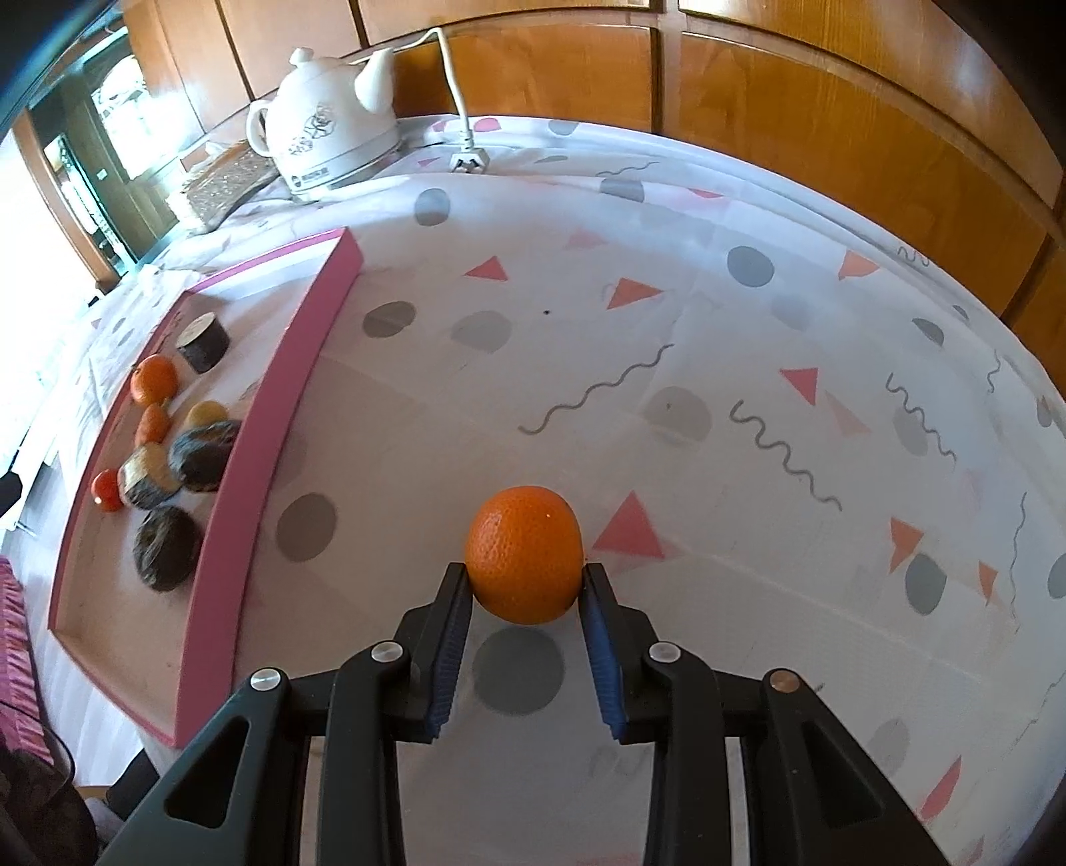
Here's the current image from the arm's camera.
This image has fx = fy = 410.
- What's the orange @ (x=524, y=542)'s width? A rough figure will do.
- 3 cm
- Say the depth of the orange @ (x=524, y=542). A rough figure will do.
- 10 cm
